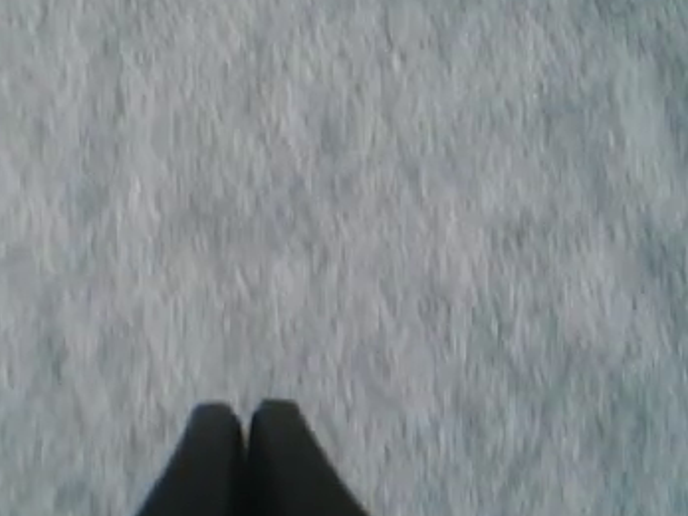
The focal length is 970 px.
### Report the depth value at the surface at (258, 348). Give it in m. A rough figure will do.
Roughly 0.21 meters.

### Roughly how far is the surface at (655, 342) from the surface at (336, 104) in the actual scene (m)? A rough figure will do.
About 0.09 meters, straight-line.

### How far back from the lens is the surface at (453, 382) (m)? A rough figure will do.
0.21 meters, roughly.

